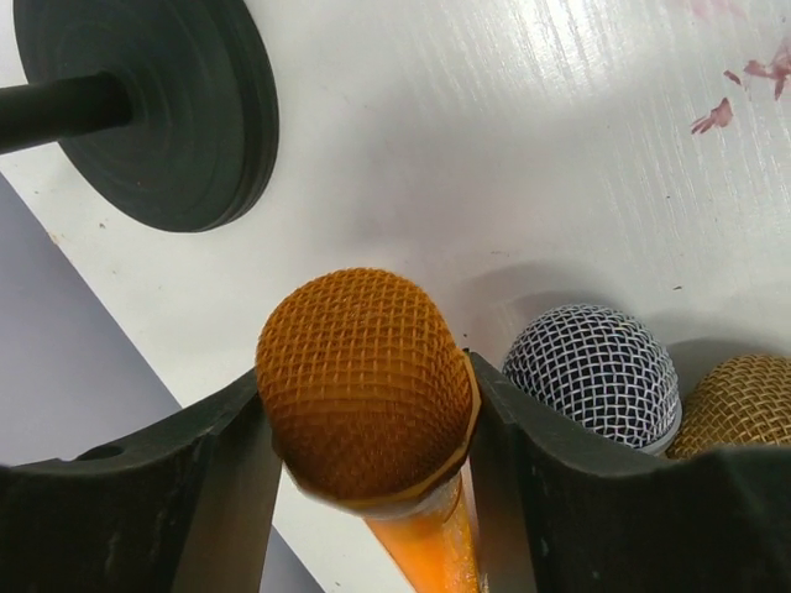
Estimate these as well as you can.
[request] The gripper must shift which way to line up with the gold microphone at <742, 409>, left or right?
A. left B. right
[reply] B.
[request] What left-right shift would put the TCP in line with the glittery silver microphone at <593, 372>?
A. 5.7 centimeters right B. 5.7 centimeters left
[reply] A.
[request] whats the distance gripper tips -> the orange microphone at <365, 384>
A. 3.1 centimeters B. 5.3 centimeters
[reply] B.
